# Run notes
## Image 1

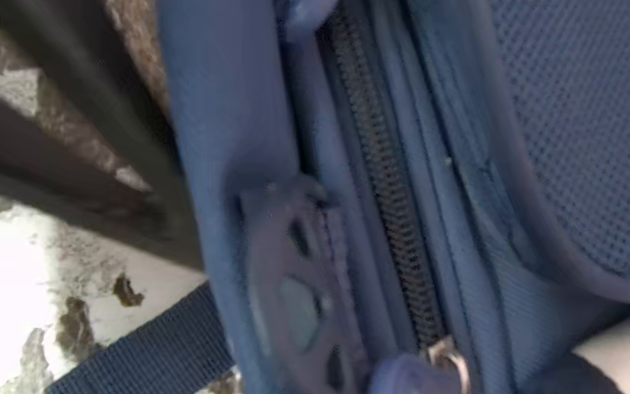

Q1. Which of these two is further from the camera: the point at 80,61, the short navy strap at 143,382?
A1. the short navy strap at 143,382

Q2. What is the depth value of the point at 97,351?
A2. 14.9 cm

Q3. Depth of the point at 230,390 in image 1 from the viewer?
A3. 14.8 cm

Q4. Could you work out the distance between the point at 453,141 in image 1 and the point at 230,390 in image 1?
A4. 9.6 cm

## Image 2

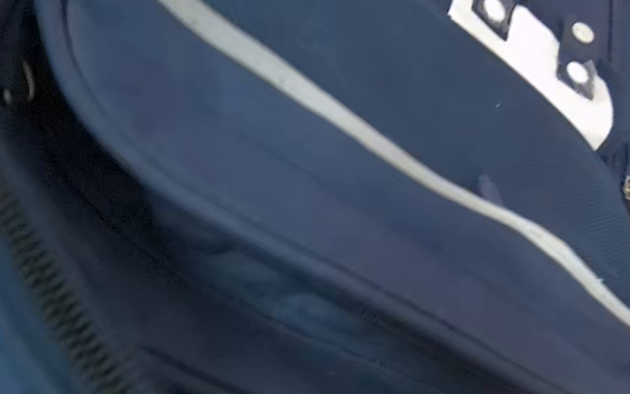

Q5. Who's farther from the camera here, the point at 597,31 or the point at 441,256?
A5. the point at 597,31

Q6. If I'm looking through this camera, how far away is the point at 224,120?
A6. 14.1 cm

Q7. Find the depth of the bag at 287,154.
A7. 14.5 cm

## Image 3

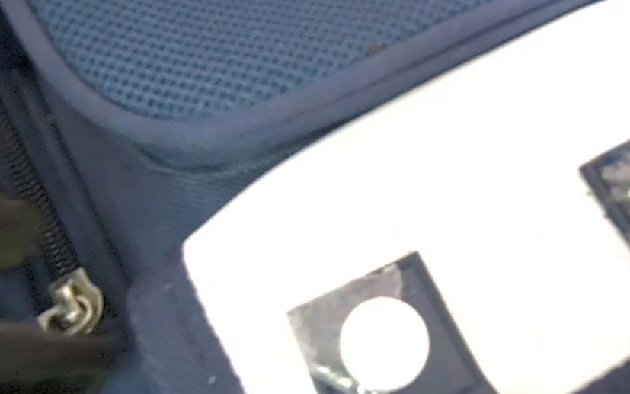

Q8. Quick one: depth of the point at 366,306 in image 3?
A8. 8.3 cm

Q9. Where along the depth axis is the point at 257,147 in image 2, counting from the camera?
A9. 14.2 cm

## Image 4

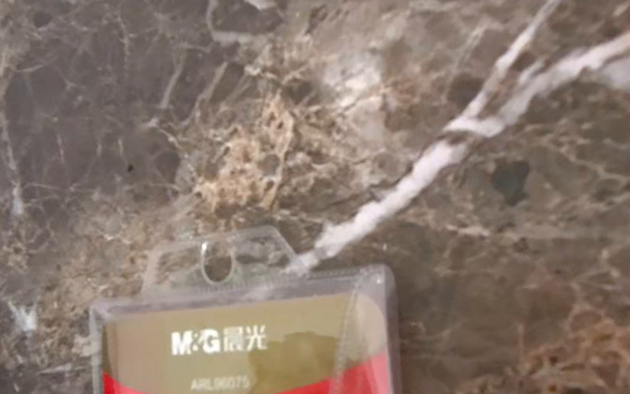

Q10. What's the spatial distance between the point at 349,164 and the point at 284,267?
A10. 2.8 cm

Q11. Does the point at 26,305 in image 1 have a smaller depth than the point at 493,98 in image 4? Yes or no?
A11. no

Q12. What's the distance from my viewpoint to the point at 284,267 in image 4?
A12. 12.3 cm

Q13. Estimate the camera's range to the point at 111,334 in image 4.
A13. 14.1 cm

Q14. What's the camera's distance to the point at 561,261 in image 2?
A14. 17.8 cm

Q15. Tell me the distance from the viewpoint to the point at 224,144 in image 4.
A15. 13.6 cm

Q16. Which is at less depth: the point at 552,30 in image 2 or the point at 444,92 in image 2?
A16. the point at 444,92 in image 2

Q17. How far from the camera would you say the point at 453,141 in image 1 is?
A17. 9.4 cm

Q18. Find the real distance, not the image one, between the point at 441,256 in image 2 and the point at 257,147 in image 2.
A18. 6.3 cm

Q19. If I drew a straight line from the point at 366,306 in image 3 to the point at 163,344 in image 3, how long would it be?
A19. 3.5 cm

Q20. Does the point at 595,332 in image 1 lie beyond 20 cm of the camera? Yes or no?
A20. no

